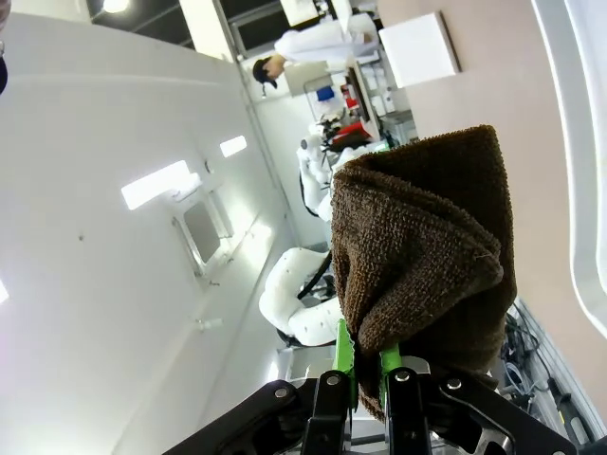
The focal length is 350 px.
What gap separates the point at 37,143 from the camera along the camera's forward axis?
1471mm

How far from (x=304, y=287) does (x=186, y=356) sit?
167.1cm

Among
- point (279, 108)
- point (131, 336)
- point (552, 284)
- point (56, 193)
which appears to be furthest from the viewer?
point (279, 108)

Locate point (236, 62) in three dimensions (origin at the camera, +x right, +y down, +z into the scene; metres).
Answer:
(-1.013, -2.889, 5.122)

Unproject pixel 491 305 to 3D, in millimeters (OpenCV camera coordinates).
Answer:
(75, 26, 118)

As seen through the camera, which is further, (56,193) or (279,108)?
(279,108)

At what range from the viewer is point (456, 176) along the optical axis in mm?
109

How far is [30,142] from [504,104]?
2044mm

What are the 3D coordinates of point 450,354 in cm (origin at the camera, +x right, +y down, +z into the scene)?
(6.1, 4.7, 12.5)

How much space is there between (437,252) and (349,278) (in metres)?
0.034

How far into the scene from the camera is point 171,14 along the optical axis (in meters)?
4.422

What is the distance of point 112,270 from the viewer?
74.36 inches

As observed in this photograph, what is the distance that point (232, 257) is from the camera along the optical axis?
3531 mm

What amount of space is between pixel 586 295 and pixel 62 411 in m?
1.880

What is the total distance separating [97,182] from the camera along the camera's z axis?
1925 mm

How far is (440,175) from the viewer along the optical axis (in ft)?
0.362

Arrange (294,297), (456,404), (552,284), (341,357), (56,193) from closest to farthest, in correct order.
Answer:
(456,404) < (341,357) < (552,284) < (294,297) < (56,193)

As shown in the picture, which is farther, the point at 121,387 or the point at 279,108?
the point at 279,108

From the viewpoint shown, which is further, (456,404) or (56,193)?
(56,193)

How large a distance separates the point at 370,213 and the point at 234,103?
5.216 metres

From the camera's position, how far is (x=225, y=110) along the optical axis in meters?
4.434

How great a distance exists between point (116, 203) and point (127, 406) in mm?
1283

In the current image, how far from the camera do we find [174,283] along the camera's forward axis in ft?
8.131
